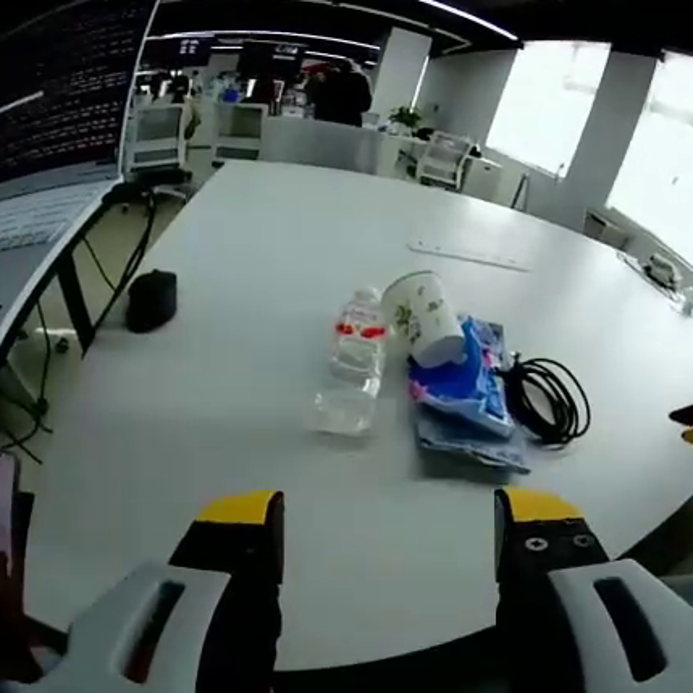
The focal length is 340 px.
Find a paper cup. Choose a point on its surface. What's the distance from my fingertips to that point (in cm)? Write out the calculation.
Where the fingertips would meet: pixel (383, 476), depth ≈ 12.4 cm
Paper cup: pixel (417, 307), depth ≈ 32.2 cm
Ahead = object depth - fingertip depth = 32.2 - 12.4 = 19.8 cm
Right of the fingertips ≈ 2.9 cm
Down from the fingertips ≈ -8.6 cm
Distance = sqrt(ahead^2 + right^2 + down^2) = sqrt(19.8^2 + 2.9^2 + (-8.6)^2) = 21.8 cm
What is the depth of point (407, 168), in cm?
339.7
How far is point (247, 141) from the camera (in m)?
2.071
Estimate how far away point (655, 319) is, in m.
0.791
